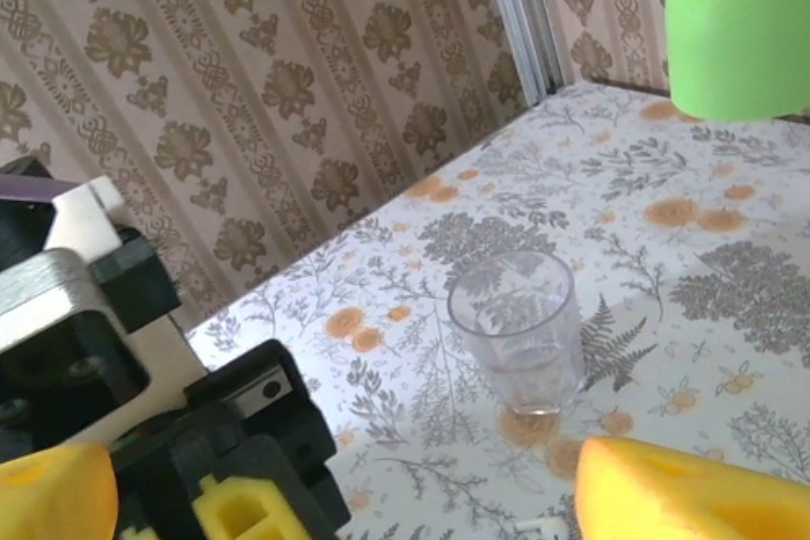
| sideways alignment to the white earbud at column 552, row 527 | 4.9 inches right |
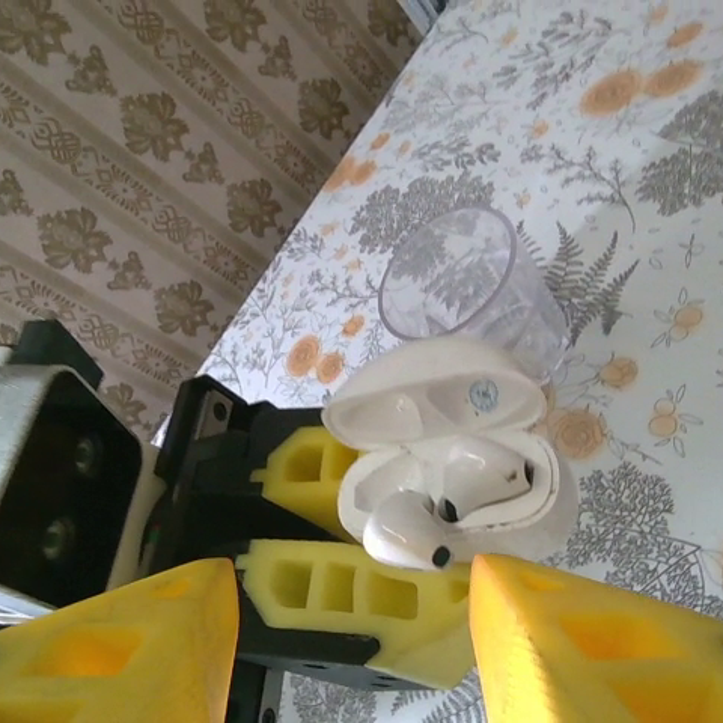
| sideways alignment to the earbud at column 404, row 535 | 0.4 inches right |
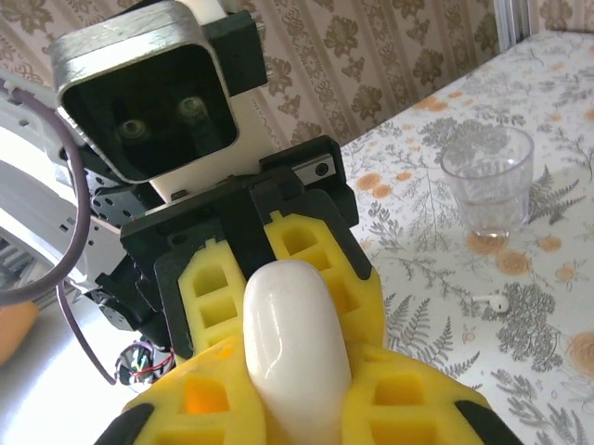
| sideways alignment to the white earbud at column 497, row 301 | 7.2 inches right |
